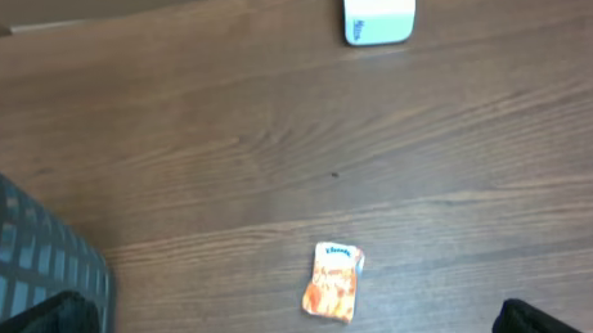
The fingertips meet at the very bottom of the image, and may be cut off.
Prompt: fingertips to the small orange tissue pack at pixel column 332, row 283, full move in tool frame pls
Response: 1.6 in right; 8.6 in down; 10.2 in forward.

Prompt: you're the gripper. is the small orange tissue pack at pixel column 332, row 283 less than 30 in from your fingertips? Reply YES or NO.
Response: YES.

